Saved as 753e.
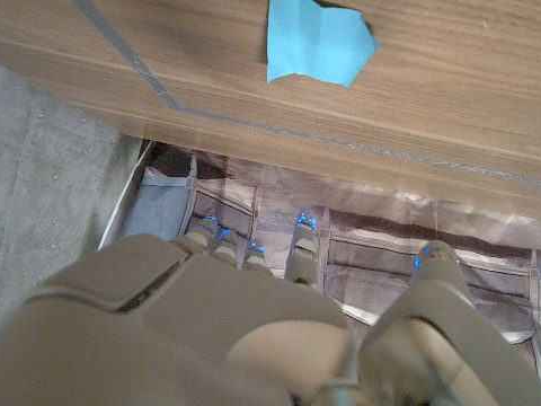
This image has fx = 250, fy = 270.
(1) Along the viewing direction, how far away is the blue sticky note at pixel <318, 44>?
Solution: 6.9 inches.
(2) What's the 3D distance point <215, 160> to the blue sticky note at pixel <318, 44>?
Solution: 19.6 inches.
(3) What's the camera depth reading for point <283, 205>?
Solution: 24.3 inches.
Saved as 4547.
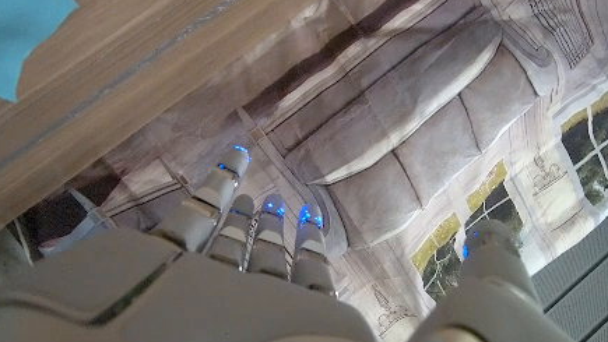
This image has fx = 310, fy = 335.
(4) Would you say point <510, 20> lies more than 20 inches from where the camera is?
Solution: Yes.
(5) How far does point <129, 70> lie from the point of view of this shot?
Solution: 13.7 inches.
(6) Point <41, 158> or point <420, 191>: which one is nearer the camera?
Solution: Point <41, 158>.
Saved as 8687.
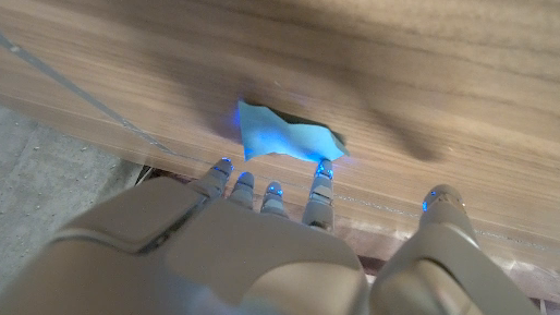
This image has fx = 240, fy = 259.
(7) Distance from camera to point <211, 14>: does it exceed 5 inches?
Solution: No.
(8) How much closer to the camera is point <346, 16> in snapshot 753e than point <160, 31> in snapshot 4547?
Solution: 6.7 inches.
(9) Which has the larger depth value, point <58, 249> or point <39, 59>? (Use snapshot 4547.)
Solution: Point <58, 249>.
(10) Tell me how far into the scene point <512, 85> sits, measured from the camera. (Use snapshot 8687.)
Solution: 3.0 inches.
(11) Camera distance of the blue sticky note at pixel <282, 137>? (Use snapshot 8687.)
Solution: 6.3 inches.
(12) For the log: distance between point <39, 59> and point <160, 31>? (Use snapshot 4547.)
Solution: 4.4 inches.
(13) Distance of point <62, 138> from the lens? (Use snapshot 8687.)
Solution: 19.1 inches.
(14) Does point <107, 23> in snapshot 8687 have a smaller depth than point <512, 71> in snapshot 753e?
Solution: Yes.
